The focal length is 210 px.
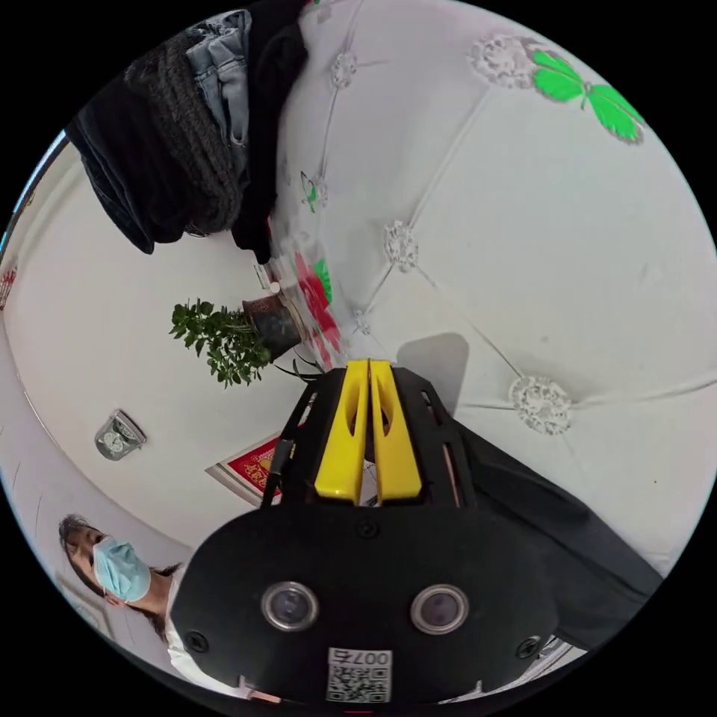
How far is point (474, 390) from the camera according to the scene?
9.18 inches

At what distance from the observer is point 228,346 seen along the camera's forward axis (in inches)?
43.75

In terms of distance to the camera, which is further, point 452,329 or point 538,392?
point 452,329

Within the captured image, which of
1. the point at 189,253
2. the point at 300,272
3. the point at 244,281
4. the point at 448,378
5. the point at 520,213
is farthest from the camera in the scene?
the point at 244,281

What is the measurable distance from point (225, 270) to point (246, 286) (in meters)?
0.182

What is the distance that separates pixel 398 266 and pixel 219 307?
4.549 ft

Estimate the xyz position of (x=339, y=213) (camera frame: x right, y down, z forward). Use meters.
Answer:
(-0.034, -0.255, 0.297)

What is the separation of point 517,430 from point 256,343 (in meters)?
1.186

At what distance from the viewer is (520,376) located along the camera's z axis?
6.45 inches

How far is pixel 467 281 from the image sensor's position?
0.174 meters

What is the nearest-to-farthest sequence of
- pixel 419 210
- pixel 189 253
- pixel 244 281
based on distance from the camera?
pixel 419 210
pixel 189 253
pixel 244 281

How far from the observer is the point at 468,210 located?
132mm

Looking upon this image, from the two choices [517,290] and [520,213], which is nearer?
[520,213]

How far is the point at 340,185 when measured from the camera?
25.0cm

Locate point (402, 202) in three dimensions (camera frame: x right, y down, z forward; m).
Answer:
(0.046, -0.178, 0.185)

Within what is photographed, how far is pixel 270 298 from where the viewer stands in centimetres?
125.5

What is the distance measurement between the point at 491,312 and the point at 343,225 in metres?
0.277

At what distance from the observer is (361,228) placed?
27.3 cm

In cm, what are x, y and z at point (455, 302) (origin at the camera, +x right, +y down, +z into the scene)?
(10.1, -6.5, 20.0)

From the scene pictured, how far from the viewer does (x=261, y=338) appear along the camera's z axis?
107.3 centimetres

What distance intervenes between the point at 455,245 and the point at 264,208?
0.686 m

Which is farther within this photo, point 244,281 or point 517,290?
point 244,281

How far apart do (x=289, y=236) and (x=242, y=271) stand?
838 millimetres
